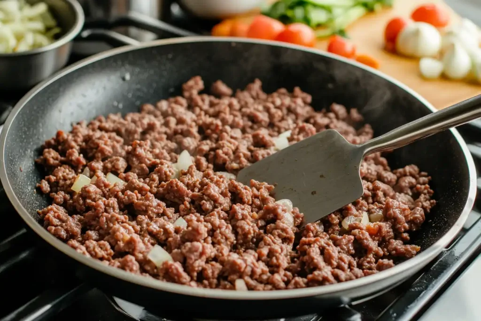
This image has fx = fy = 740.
The z-distance from the camera to the spatula blade is 472mm.
The z-distance from the camera to the red tomato near x=298, y=35 is 640mm.
The z-distance from the camera to pixel x=475, y=238 is 458mm.
The z-distance from the camera to pixel x=108, y=60 is 540mm.
The z-distance from the camera to pixel x=195, y=68 is 567mm.
